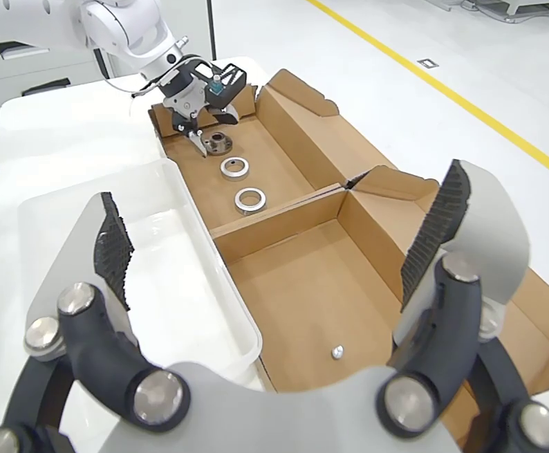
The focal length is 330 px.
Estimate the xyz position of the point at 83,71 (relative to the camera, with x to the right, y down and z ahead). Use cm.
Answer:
(-61.8, -48.9, 101.7)

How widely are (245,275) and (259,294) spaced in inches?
1.36

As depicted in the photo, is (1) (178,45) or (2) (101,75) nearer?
(1) (178,45)

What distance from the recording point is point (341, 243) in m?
0.515

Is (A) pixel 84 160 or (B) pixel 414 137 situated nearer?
(A) pixel 84 160

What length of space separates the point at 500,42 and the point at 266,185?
10.097ft

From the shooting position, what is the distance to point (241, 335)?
15.33 inches

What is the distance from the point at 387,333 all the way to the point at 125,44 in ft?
1.726

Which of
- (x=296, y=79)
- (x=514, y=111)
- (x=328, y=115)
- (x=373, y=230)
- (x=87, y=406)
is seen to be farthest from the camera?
(x=514, y=111)

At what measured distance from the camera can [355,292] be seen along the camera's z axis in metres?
0.470

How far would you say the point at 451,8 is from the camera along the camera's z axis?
289.4cm

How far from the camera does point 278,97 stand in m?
0.668

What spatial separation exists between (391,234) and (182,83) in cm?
38.6

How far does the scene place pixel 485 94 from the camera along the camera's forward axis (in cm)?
198.8

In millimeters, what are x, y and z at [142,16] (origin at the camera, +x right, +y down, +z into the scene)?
(-192, -294, 436)

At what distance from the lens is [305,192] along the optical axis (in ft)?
1.883

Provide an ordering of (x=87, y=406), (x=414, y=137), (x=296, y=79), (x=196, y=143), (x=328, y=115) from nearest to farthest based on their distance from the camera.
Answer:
(x=87, y=406) < (x=196, y=143) < (x=296, y=79) < (x=328, y=115) < (x=414, y=137)

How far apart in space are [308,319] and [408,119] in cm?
169.2

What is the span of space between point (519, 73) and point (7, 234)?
2.962m

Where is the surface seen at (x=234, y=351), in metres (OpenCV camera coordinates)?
(-0.050, 0.146, 0.422)

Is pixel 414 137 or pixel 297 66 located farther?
pixel 297 66

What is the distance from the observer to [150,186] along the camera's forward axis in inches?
19.74

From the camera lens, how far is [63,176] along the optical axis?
0.582 metres
